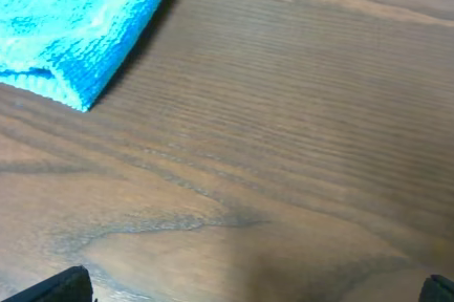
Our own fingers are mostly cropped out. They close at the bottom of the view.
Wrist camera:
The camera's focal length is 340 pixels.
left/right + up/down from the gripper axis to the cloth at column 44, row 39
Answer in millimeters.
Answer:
left by 137 mm and up by 60 mm
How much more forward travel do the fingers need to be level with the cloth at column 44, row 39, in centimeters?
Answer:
16.3 cm
